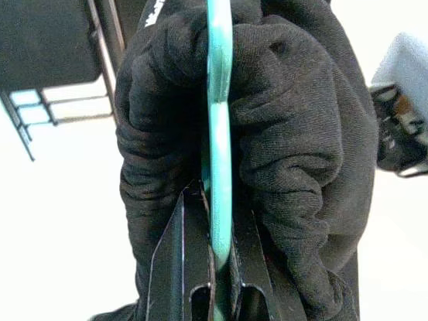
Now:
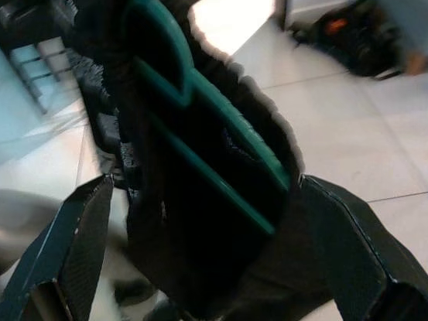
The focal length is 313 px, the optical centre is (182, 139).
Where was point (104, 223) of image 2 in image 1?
on the gripper
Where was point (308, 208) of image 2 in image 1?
on the gripper
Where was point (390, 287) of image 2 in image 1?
on the gripper
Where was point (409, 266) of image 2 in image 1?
on the gripper
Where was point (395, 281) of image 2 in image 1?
on the gripper
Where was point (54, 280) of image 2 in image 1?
on the gripper
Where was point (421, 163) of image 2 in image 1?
out of view
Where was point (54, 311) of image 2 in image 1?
on the gripper
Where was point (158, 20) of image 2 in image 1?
moved
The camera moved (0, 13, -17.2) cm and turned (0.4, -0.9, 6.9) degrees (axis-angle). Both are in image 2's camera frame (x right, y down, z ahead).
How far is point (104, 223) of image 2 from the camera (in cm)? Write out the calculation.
In image 1: it moves with the camera, so can't triangulate
Depth by eye ≈ 9.9 cm
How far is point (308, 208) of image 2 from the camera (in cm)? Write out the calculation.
In image 1: it moves with the camera, so can't triangulate
Depth by eye ≈ 10.5 cm
